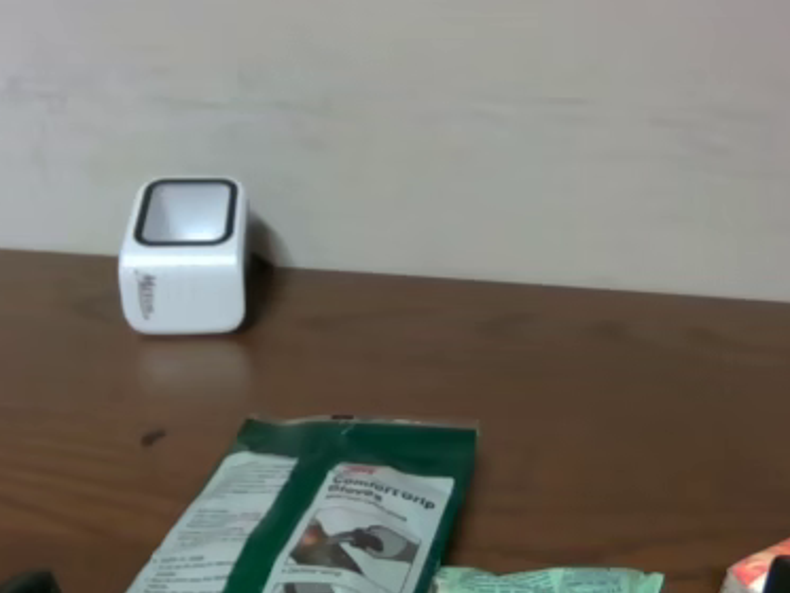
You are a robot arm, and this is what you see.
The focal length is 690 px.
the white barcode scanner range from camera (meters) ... 0.489
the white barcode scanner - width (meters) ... 0.088
